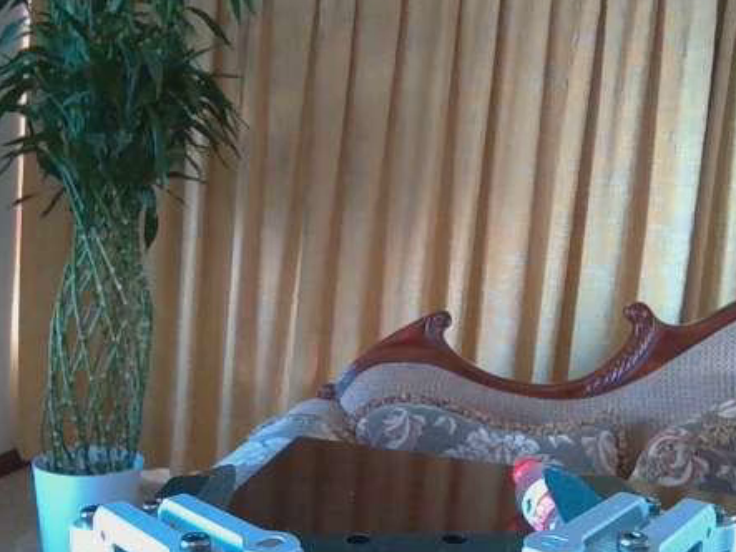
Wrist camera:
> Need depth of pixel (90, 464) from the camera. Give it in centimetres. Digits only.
195.9
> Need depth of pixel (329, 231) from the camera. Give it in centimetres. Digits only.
256.5
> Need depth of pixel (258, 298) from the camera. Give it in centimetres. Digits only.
261.6
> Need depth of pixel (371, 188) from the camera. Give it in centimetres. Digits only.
253.5
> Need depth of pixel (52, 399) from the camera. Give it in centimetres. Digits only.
188.6
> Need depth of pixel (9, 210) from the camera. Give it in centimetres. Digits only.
267.0
